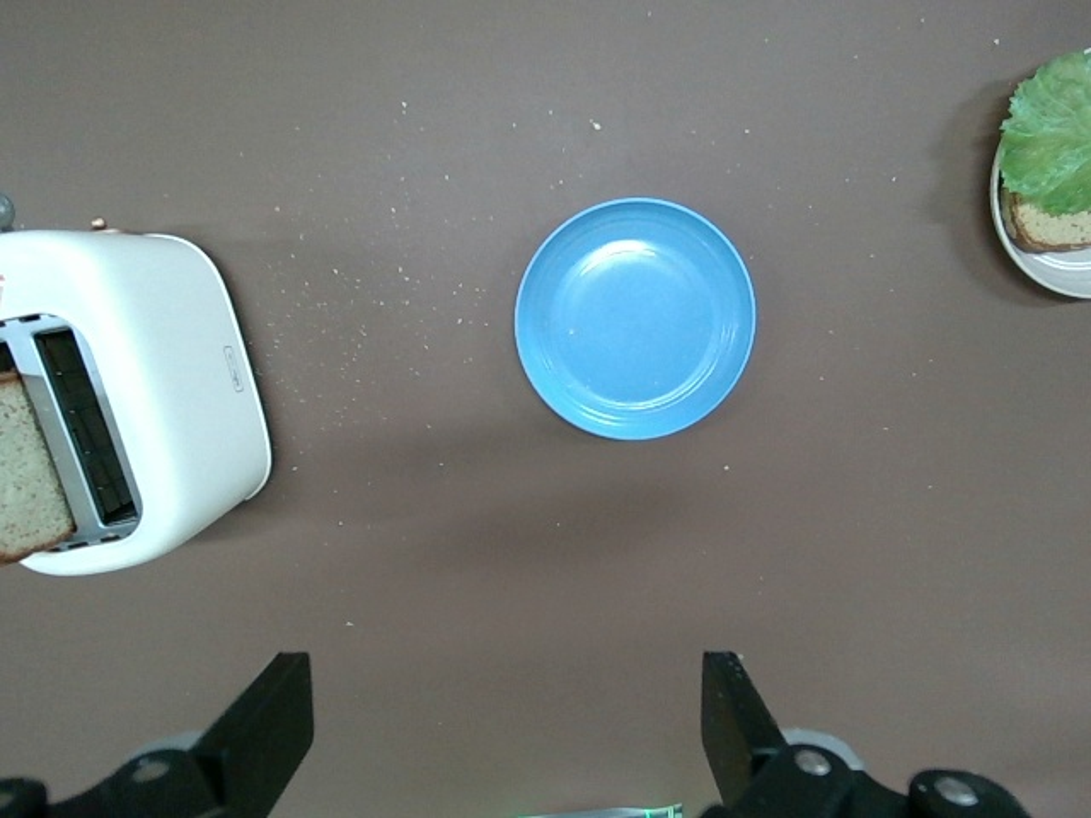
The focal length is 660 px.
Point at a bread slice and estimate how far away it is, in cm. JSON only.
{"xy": [36, 515], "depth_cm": 40.2}
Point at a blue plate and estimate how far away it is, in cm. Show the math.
Pixel: (634, 305)
Edge pixels: (515, 319), (756, 319)
Size in pixels = 756 - 515 = 241 px
Physical size ≈ 19.8 cm
Depth = focal length · physical size / size in pixels = 660 · 19.8 / 241 = 54.2 cm
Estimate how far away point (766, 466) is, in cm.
59.5
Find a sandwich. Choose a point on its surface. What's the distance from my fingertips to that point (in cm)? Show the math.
Where the fingertips would meet: at (509, 666), depth ≈ 16.4 cm
Sandwich: at (1047, 126), depth ≈ 50.1 cm
Forward = object depth - fingertip depth = 50.1 - 16.4 = 33.7 cm
Right of the fingertips ≈ 38.9 cm
Down from the fingertips ≈ -28.3 cm
Total distance = √(forward² + right² + down²) = √(33.7² + 38.9² + (-28.3)²) = 58.7 cm
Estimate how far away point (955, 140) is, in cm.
53.9
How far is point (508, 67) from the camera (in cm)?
52.0
